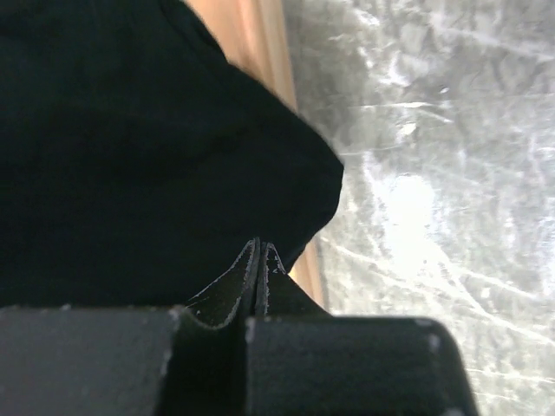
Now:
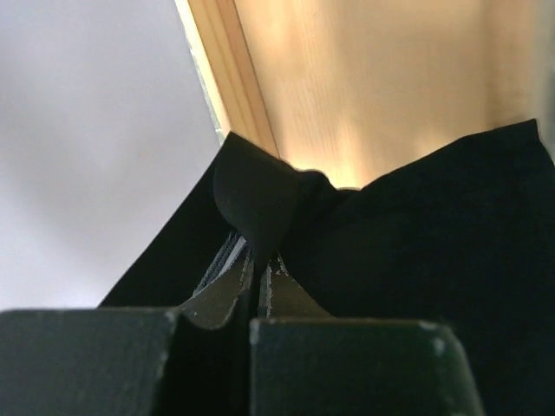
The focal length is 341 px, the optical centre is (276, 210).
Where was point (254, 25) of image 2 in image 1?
out of view
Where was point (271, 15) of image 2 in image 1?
out of view
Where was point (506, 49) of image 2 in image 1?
out of view
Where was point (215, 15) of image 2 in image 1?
out of view
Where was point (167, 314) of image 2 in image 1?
on the gripper
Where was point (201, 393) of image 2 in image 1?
on the gripper
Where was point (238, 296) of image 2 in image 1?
on the gripper
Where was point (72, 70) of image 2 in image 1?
out of view
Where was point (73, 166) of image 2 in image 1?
out of view
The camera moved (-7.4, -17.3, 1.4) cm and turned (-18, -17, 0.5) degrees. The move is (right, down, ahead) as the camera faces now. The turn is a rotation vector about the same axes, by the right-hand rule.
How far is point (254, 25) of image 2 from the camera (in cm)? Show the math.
Match in image 1: out of view, so can't triangulate
Depth ≈ 28.6 cm
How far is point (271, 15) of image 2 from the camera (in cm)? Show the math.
Match in image 1: out of view, so can't triangulate
Depth ≈ 26.9 cm
